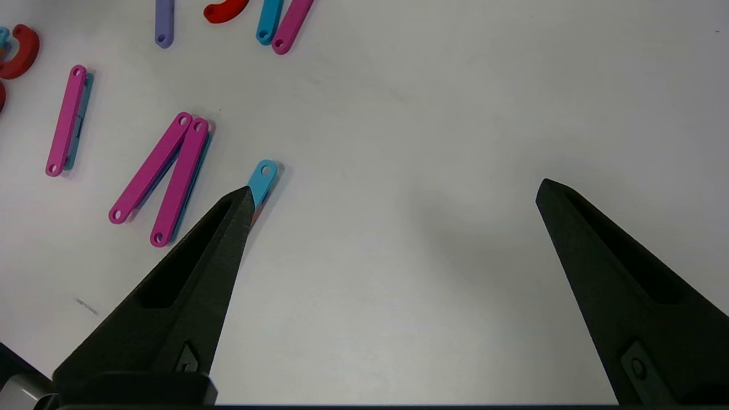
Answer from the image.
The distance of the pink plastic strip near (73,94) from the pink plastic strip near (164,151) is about 5.8 inches.
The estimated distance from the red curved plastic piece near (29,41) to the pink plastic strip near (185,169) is 12.1 inches.
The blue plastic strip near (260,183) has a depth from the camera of 13.0 inches.
